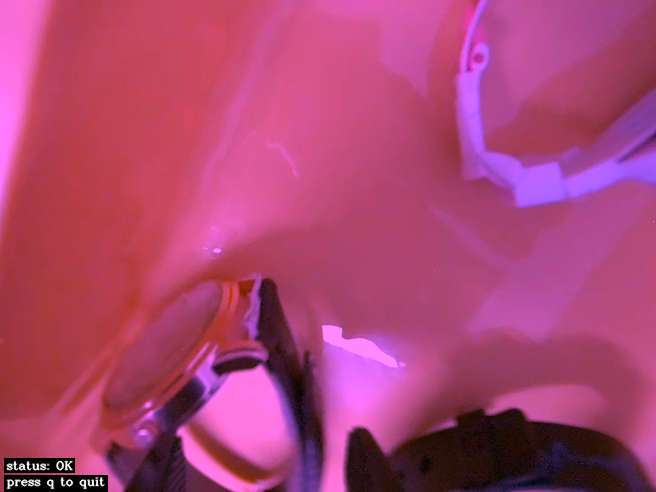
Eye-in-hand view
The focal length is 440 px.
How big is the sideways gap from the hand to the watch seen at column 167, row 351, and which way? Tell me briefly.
Roughly 2.4 cm left.

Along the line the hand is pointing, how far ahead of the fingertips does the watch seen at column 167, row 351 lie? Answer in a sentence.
That'd be 1.1 cm.

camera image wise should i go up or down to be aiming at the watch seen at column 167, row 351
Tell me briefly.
Should be up.

